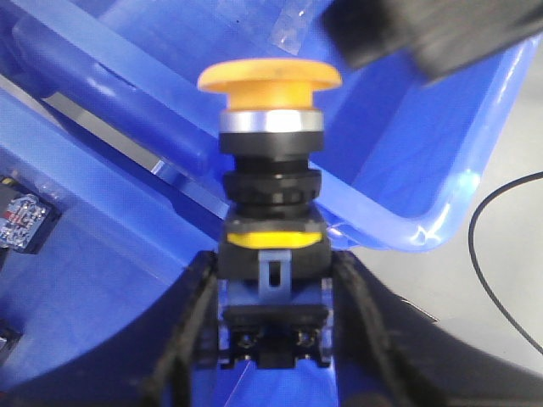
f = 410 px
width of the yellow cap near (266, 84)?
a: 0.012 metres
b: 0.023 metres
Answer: a
